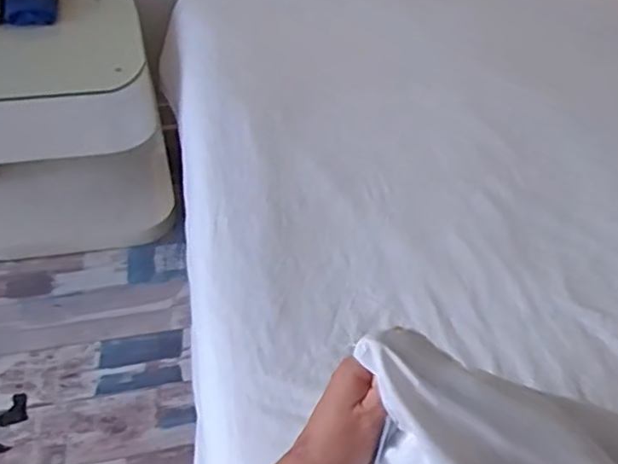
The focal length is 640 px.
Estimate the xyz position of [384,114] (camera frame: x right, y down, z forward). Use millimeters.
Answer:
(171, -264, 1442)

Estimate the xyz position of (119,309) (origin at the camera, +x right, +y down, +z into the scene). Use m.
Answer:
(-0.512, 0.211, 1.739)

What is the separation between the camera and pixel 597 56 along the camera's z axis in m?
1.616

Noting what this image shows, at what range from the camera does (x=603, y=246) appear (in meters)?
1.171

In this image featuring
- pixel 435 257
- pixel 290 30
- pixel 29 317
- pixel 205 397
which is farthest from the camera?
pixel 29 317

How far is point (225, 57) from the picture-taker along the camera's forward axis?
1507mm

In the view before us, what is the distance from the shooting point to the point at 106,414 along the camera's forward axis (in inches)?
59.67

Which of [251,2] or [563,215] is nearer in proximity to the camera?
[563,215]

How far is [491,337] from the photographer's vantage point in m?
1.063

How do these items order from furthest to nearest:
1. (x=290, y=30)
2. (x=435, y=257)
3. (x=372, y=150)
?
(x=290, y=30) > (x=372, y=150) > (x=435, y=257)

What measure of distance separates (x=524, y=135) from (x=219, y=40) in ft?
2.448

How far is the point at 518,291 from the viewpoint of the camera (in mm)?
1117

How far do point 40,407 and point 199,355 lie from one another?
24.95 inches

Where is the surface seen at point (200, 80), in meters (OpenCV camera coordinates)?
(-0.259, -0.363, 1.552)

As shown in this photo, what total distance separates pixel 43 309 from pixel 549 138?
1350 millimetres

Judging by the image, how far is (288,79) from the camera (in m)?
1.450

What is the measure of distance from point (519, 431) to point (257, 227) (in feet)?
3.011

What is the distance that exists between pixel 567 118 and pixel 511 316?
63.3cm

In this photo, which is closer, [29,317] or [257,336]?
[257,336]

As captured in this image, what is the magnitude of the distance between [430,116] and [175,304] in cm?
83.5

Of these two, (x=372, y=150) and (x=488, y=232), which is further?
(x=372, y=150)

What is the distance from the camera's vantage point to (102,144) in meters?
1.725

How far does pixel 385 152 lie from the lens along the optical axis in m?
1.358
